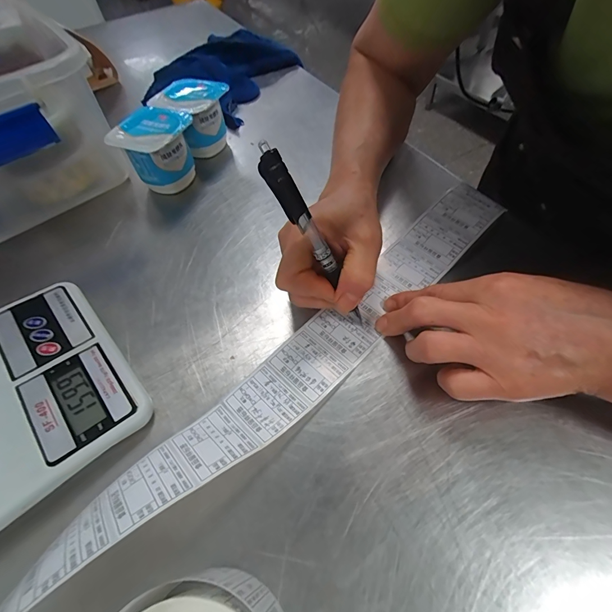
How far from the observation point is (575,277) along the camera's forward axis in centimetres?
42.5

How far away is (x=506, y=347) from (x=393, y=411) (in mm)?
80

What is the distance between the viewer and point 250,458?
196mm

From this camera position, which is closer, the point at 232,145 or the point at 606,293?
the point at 606,293

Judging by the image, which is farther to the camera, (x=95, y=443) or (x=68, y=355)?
(x=68, y=355)

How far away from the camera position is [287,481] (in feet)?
0.679

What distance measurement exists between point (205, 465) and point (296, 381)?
79mm

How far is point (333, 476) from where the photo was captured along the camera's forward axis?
207mm

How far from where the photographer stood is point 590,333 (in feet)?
0.589

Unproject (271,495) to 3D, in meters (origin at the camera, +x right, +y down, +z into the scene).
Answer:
(-0.021, 0.115, 0.203)

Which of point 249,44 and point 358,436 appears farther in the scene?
point 249,44

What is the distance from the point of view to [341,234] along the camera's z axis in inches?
9.24

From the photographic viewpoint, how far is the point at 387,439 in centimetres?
21.6

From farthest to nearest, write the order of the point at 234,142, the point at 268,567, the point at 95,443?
the point at 234,142 → the point at 95,443 → the point at 268,567

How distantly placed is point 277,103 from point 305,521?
0.518 metres

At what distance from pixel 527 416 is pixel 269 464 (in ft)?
0.554

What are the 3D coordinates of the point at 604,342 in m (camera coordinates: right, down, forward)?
(0.159, 0.020, 0.178)

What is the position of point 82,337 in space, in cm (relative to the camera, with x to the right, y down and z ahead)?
(-16.7, 2.3, 25.0)

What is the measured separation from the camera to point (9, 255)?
1.084ft

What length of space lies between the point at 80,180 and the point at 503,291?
1.318ft

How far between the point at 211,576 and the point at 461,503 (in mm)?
146

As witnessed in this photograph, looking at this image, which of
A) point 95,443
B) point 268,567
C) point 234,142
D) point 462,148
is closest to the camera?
point 268,567

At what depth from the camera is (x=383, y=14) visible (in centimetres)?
29.3
